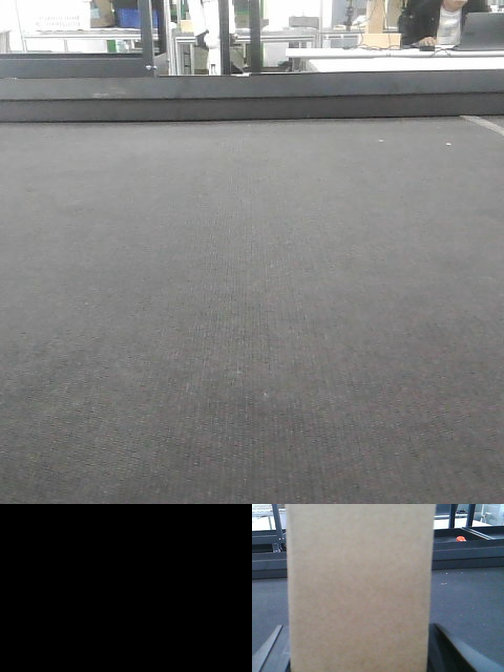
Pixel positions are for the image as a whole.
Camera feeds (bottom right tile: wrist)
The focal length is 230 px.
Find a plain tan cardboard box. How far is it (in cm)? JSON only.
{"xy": [359, 579], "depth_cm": 7.7}
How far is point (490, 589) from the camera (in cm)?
76.0
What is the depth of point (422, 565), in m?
0.079
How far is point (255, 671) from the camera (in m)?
0.072
